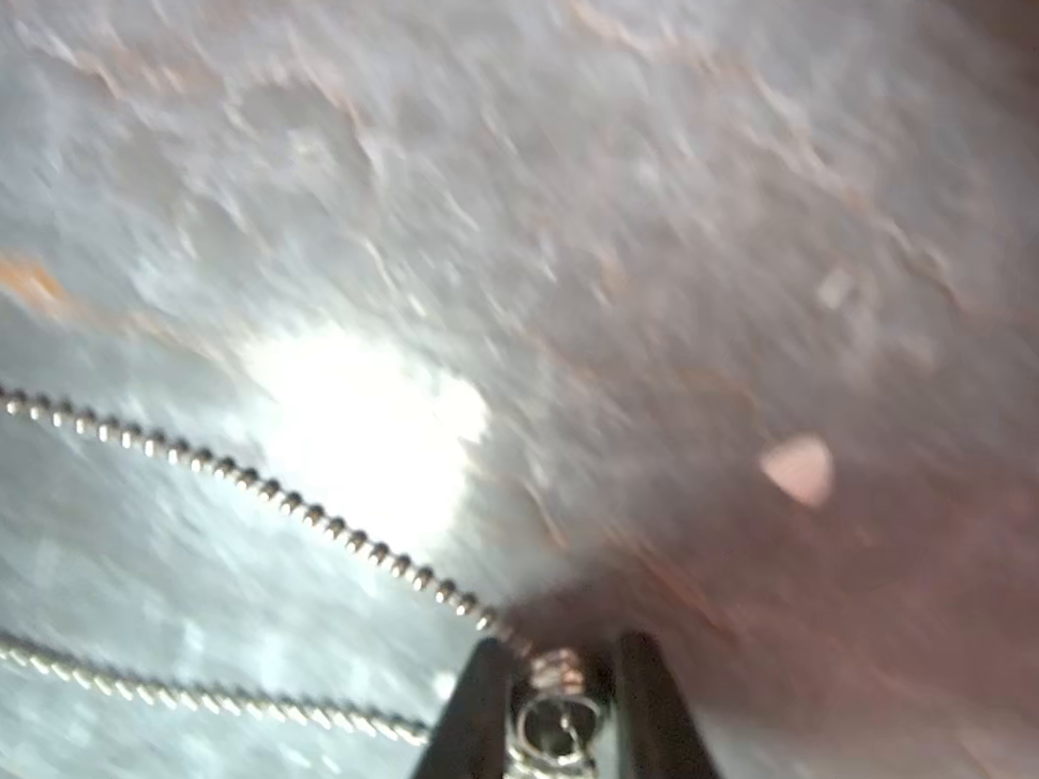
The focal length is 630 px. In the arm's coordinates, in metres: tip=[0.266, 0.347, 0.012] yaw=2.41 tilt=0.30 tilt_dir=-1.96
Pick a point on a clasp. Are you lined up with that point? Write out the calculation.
Clasp: pixel (555, 716)
Where the gripper would land: (562, 678)
Gap right in the picture ≈ -0.001 m
Gap up in the picture ≈ -0.006 m
Picture right, in the arm's axes = (cos(yaw), sin(yaw)) = (cos(2.41), sin(2.41)) = (-0.744, 0.668)
Picture up, in the arm's axes = (-sin(yaw), cos(yaw)) = (-0.668, -0.744)
Move = gap right * picture right + gap up * picture up = -0.001 * (-0.744, 0.668) + (-0.006) * (-0.668, -0.744) = (0.005, 0.004) m
Target = tip + move = (0.266, 0.347) + (0.005, 0.004) = (0.271, 0.351) m
Distance to move = sqrt(0.005^2 + 0.004^2) = 0.006 m
Lined up (within 0.02 m)? 0.006 < 0.02, so yes
